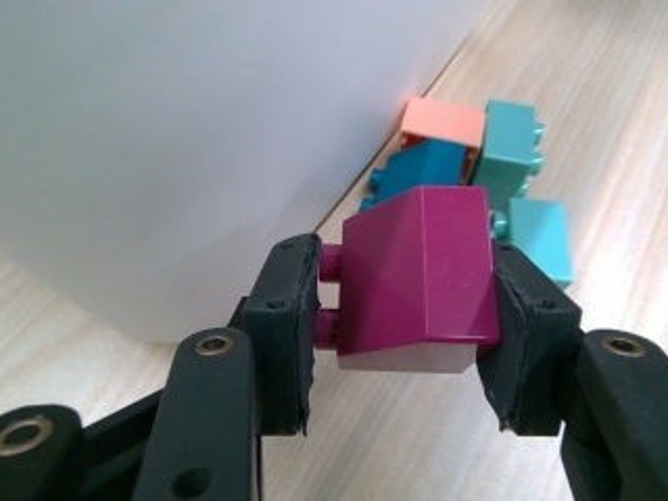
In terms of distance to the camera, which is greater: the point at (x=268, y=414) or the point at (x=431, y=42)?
the point at (x=431, y=42)
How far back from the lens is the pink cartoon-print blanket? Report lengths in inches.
pink cartoon-print blanket not visible
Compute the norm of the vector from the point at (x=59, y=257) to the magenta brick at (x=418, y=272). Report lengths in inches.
3.1 in
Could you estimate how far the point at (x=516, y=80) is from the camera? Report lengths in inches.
9.1 in
